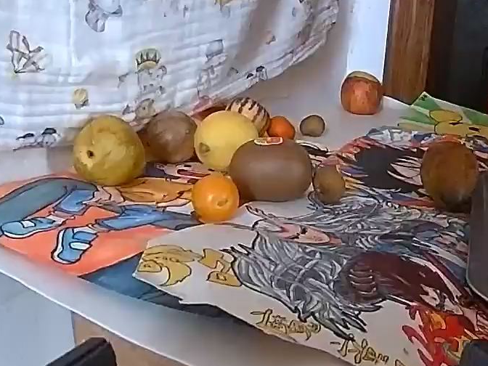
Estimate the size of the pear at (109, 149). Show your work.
Real size: about 5.4 cm
Edges: (109, 115), (109, 186)
Apparent size = 186 - 115 = 71 px
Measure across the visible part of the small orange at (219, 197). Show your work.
Real size: about 3.2 cm
Edges: (190, 197), (239, 197)
Apparent size = 239 - 190 = 49 px
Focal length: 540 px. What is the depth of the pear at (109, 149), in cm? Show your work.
Depth = focal length * real size / apparent size = 540 * 5.4 / 71 = 41.1 cm
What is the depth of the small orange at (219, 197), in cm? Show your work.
Depth = focal length * real size / apparent size = 540 * 3.2 / 49 = 35.3 cm
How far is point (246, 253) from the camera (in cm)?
29.9
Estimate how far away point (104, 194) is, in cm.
37.8
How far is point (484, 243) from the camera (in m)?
0.347
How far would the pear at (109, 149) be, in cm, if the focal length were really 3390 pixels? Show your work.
Depth = focal length * real size / apparent size = 3390 * 5.4 / 71 = 257.8 cm
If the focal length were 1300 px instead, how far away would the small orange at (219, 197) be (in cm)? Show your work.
Depth = focal length * real size / apparent size = 1300 * 3.2 / 49 = 84.9 cm
